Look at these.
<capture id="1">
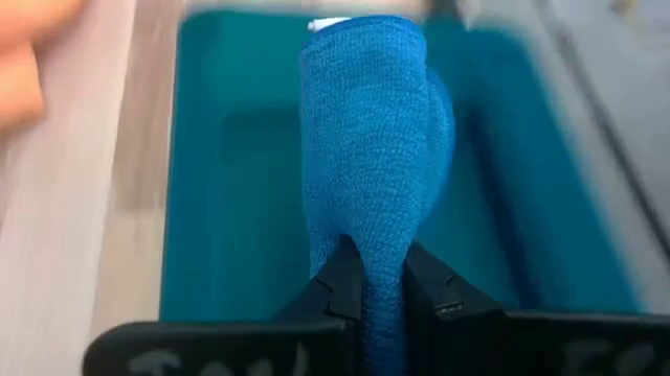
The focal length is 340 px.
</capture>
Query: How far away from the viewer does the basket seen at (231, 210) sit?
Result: 189 millimeters.
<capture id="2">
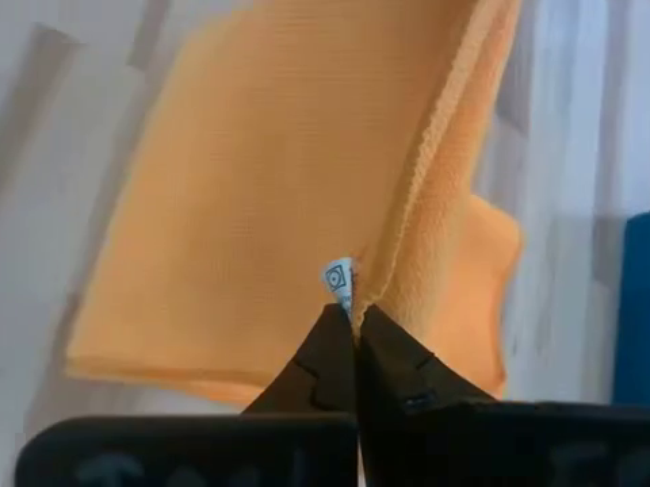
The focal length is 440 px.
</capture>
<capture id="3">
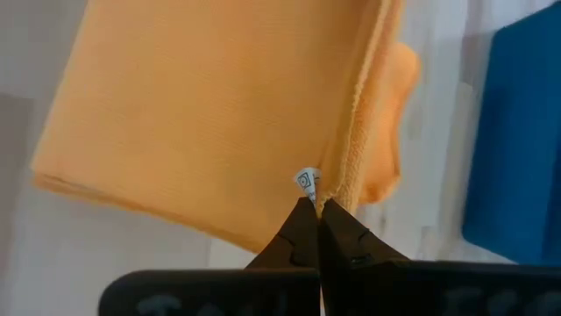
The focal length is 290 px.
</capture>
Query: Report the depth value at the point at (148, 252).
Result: 151 millimeters.
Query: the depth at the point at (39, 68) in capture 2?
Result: 153 millimeters.
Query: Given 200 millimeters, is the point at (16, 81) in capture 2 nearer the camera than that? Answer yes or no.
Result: Yes.
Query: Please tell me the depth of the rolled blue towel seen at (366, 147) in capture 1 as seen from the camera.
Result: 92 millimeters.
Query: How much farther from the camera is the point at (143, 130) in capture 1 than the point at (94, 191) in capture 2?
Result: 37 millimeters.
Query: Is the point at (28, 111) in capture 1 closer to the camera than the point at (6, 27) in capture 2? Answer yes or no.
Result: No.
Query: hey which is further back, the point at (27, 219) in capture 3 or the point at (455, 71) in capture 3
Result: The point at (455, 71) in capture 3.
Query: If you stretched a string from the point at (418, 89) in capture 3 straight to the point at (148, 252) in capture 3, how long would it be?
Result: 226 millimeters.
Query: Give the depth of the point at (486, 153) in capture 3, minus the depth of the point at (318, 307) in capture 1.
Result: 211 millimeters.
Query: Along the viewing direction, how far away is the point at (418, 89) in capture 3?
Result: 231 millimeters.
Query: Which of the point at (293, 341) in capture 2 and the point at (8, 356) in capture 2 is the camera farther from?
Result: The point at (293, 341) in capture 2.
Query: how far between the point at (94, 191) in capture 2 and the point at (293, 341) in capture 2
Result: 102 millimeters.
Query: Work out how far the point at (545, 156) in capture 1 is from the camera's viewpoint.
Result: 182 millimeters.
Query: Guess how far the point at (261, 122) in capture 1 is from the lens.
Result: 216 millimeters.
